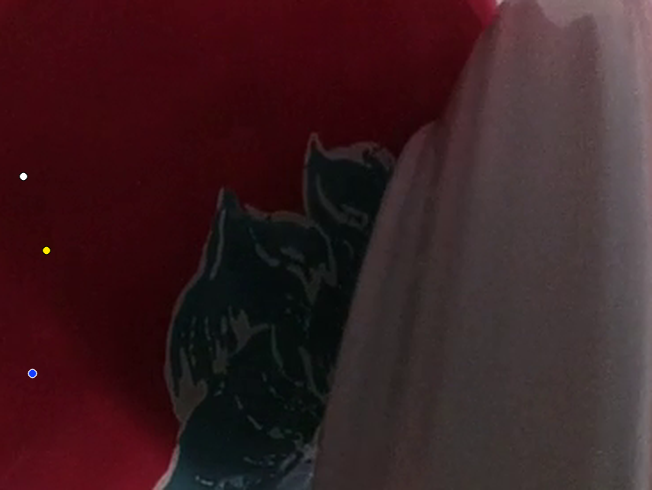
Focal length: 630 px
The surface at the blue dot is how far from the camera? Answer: The surface at the blue dot sits about 9.3 centimetres away.
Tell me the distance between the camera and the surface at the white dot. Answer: Roughly 8.4 centimetres from the viewpoint.
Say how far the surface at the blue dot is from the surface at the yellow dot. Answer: About 2.1 centimetres, straight-line.
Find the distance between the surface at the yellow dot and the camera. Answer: 9.0 centimetres from the camera.
